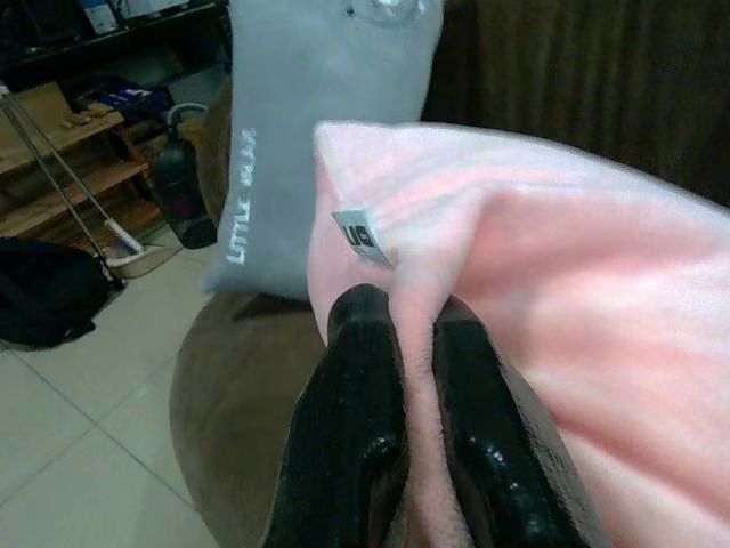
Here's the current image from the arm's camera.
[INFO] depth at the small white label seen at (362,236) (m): 0.10
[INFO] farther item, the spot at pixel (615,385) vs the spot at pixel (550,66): spot at pixel (550,66)
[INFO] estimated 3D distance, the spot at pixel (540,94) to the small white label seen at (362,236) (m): 0.52
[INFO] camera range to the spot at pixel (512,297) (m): 0.11
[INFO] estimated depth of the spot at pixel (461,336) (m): 0.07
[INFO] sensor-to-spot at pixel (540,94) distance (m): 0.54
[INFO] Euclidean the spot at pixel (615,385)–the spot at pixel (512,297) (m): 0.03
